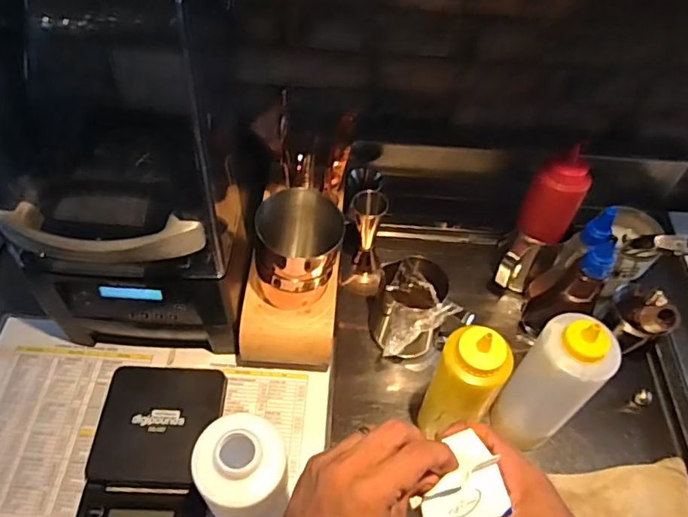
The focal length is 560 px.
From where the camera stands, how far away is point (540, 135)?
0.78 meters

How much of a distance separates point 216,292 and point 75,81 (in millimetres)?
288

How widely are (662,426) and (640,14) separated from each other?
0.49 meters

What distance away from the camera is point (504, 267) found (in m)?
0.71

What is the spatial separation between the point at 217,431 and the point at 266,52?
47.2 centimetres

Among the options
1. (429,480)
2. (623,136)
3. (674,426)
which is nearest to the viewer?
(429,480)

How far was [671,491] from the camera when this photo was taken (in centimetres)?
60.7

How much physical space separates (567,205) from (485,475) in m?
0.36

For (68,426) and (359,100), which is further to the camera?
(359,100)

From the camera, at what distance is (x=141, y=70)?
622 millimetres

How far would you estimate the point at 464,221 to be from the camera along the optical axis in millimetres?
880

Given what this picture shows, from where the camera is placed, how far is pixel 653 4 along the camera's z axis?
0.64 meters

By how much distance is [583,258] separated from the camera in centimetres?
62.2

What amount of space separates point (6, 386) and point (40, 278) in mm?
143

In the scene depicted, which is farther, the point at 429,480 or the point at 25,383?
the point at 25,383

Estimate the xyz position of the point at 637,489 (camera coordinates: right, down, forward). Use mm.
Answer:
(321, 252, 608)

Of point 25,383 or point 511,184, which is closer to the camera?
point 25,383

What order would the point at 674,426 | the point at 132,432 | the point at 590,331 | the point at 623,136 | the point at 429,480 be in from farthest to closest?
1. the point at 623,136
2. the point at 674,426
3. the point at 132,432
4. the point at 590,331
5. the point at 429,480

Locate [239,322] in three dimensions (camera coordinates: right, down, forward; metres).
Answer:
(-0.117, 0.073, 0.627)

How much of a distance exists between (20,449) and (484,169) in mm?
685

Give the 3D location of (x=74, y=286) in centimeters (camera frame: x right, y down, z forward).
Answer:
(-27.9, 2.9, 57.6)

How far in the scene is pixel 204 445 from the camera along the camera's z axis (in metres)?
0.41

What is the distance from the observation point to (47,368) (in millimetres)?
651
